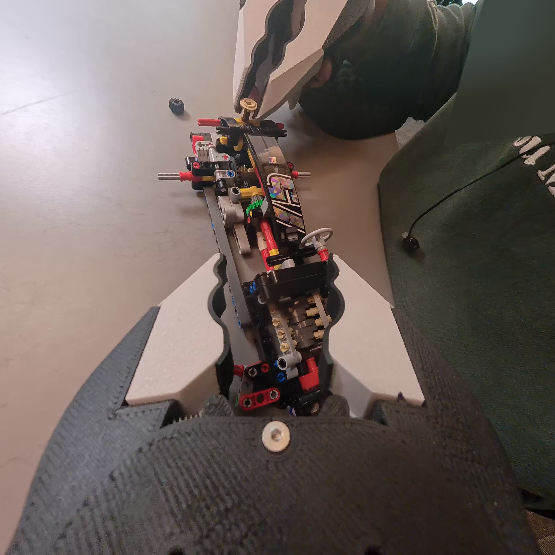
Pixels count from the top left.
Estimate the camera's range to the lego chassis at (255, 210).
Options: 16.6 centimeters | 32.7 centimeters | 23.3 centimeters
16.6 centimeters

So how far is the lego chassis at (255, 210) from the table at (75, 210)?
Options: 12.6 centimeters | 36.1 centimeters | 21.3 centimeters | 61.3 centimeters
12.6 centimeters

Please report the distance between the lens and the table at (75, 210).
Options: 30.1 centimeters | 16.3 centimeters
16.3 centimeters

Depth comparison between the point at (103, 293) and the point at (142, 13): which is farther?
Options: the point at (103, 293) | the point at (142, 13)
the point at (142, 13)

distance from camera to the point at (152, 22)?
Options: 13.8 centimeters | 25.5 centimeters
25.5 centimeters

